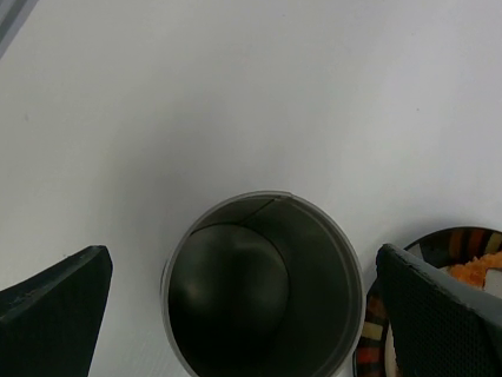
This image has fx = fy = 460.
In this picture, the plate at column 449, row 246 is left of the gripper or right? right
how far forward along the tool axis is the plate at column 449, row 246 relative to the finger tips roughly 0.142 meters
